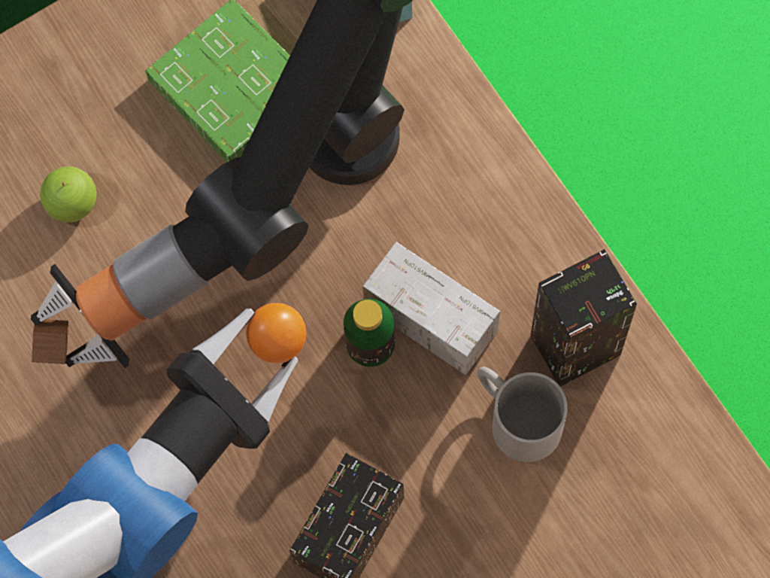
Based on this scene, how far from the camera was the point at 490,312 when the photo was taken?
2240 mm

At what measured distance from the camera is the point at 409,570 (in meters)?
2.23

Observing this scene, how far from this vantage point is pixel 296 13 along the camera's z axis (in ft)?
7.99

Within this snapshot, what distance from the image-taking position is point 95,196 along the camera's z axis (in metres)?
2.34

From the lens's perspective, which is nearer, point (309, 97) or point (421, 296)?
point (309, 97)

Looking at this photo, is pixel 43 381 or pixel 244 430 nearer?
pixel 244 430

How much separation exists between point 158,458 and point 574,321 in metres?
0.44

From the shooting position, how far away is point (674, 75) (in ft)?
10.77

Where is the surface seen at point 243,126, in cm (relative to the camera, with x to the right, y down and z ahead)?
(-16.0, -18.3, 236.0)

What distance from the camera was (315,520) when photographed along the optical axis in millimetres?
2179

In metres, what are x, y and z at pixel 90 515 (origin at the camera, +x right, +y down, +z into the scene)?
(-0.287, 0.221, 2.036)

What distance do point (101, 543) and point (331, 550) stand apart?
261 millimetres

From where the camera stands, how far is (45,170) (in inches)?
93.76

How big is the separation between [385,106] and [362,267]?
198 mm

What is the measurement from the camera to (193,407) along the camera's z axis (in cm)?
211.4

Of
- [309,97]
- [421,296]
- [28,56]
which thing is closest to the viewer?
[309,97]

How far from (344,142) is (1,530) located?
55.8 cm
